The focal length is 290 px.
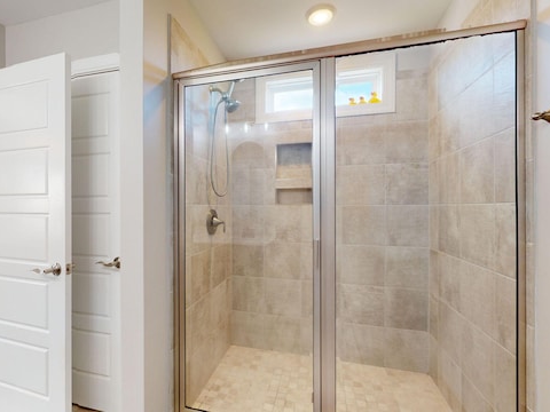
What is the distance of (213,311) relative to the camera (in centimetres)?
190

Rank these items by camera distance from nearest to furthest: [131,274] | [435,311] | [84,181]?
[131,274], [84,181], [435,311]

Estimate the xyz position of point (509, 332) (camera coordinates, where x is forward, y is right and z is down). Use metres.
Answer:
(1.34, 0.98, 0.54)

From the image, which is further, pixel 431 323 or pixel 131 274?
pixel 431 323

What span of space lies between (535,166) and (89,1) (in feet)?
8.17

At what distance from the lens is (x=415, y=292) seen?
204 centimetres

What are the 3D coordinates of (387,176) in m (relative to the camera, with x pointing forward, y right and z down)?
(2.04, 0.75, -0.20)

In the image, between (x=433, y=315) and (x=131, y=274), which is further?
(x=433, y=315)

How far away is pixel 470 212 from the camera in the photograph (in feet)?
5.34

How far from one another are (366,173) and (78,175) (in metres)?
1.83

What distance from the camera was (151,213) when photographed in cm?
136

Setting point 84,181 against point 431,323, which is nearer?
point 84,181

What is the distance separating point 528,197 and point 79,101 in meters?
2.29

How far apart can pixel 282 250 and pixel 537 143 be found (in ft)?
4.51

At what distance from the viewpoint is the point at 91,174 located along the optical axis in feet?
5.27

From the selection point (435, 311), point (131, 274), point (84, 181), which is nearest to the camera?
point (131, 274)

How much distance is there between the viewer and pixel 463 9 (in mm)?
1755

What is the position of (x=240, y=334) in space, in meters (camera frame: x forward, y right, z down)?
(2.10, -0.27, 0.95)

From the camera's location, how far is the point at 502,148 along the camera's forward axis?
4.53ft

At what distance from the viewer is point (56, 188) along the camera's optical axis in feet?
4.48

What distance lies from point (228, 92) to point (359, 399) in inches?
78.2

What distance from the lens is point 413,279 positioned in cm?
204

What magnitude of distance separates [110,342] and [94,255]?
0.52 metres
